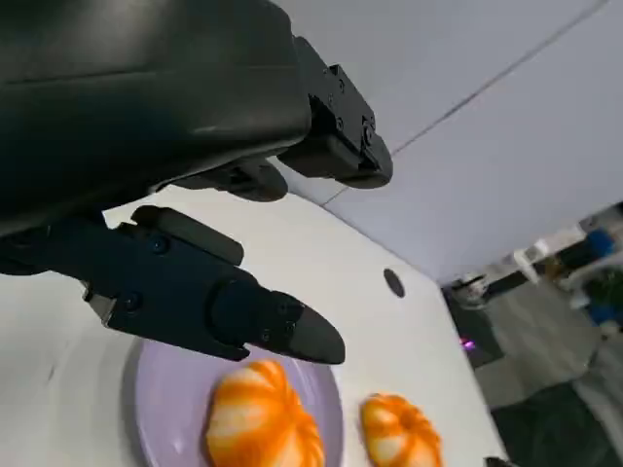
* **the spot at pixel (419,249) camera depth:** 69.4 cm.
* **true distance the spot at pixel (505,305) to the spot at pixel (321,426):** 285.3 cm.
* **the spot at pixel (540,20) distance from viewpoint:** 38.2 cm.
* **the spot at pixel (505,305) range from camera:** 281.5 cm.
